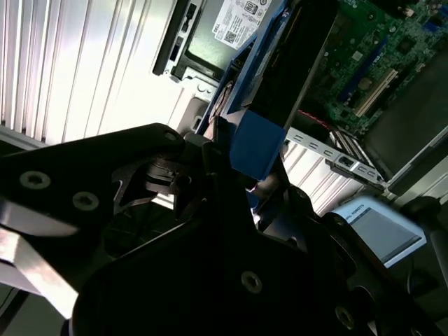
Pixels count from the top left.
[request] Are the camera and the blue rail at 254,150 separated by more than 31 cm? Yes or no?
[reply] no
